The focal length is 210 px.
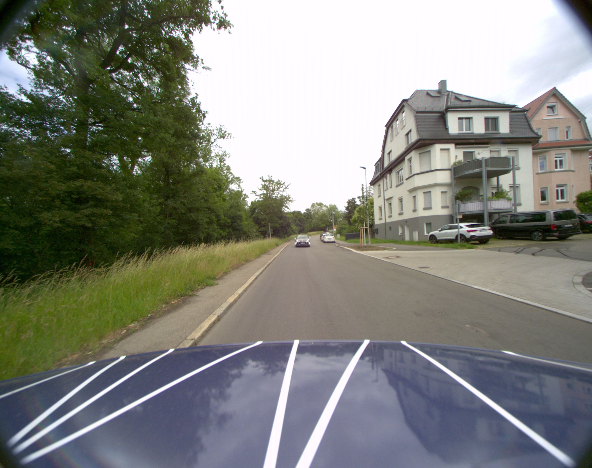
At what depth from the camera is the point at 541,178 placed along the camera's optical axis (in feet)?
74.5

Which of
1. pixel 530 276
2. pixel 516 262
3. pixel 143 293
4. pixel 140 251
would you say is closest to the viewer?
pixel 143 293

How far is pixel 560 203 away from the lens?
73.1ft

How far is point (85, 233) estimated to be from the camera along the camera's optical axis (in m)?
9.60

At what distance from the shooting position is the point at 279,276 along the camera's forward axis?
8.27 metres

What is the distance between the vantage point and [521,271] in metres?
7.15

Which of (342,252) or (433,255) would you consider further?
(342,252)

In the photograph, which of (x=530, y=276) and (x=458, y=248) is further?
(x=458, y=248)

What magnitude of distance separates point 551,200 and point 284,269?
31.1 metres

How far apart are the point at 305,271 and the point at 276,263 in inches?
125

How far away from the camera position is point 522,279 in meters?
6.18

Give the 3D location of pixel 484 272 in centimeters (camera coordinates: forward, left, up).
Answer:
(732, -660, -127)

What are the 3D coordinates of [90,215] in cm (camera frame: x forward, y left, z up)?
(811, 806, 82)

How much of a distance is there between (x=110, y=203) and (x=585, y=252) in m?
21.4

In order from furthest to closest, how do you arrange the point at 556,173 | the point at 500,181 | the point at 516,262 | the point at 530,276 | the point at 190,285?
the point at 556,173 > the point at 500,181 > the point at 516,262 > the point at 530,276 > the point at 190,285

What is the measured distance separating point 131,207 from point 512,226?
24010mm

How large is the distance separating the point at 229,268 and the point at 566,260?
13989 millimetres

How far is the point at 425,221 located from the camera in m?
19.3

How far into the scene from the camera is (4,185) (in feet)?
22.9

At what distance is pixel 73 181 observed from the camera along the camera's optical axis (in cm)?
855

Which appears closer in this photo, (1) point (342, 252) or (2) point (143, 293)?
(2) point (143, 293)

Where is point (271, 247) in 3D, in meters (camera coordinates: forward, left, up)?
(21.63, 2.66, -1.19)

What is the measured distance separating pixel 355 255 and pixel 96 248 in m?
15.2
